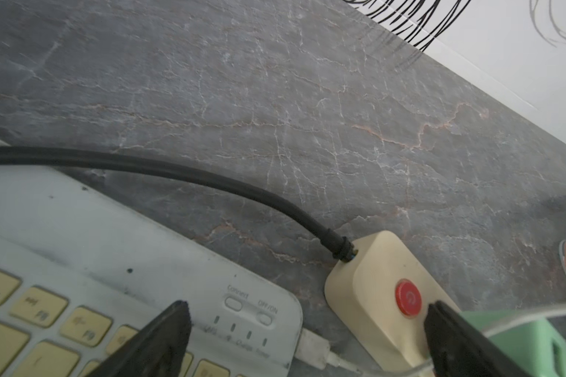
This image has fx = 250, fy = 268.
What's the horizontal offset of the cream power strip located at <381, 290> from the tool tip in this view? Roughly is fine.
4cm right
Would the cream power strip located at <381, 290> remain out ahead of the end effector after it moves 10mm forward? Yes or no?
yes
